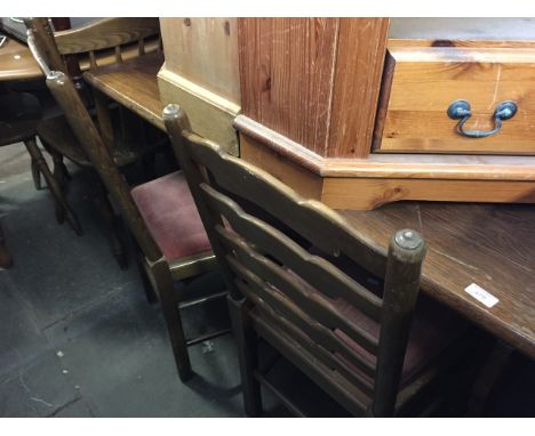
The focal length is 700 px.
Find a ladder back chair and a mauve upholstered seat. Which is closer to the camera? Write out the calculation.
Ladder back chair: pixel (312, 285), depth ≈ 110.0 cm
Mauve upholstered seat: pixel (421, 334), depth ≈ 140.3 cm
Compare the depths: 110.0 < 140.3
Closer: ladder back chair
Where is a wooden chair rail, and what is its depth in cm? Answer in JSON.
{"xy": [290, 206], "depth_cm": 103.0}
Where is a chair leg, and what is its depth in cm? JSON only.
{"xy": [246, 355], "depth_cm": 158.8}
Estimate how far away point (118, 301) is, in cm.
215.8
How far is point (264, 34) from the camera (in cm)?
123.4
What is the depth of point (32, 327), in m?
2.077
